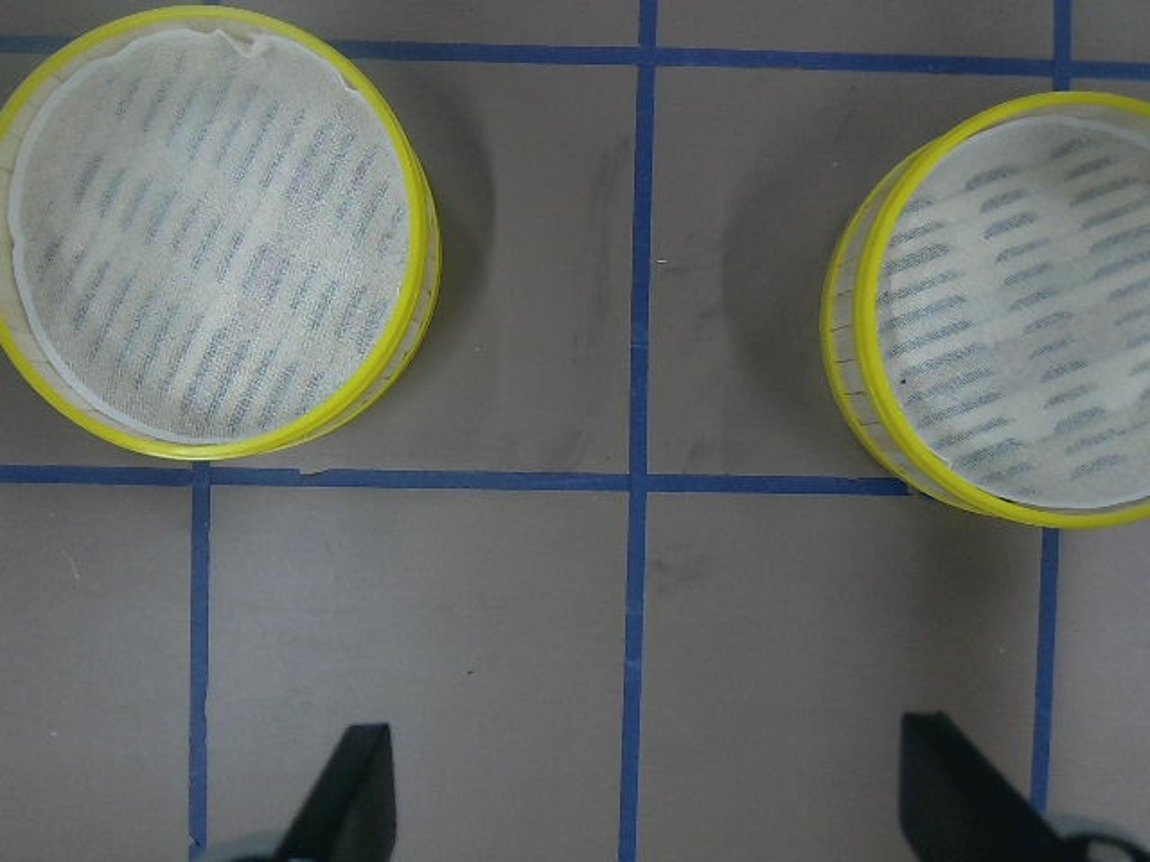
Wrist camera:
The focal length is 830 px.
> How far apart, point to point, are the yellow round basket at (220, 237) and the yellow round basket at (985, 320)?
They're about 406 millimetres apart.
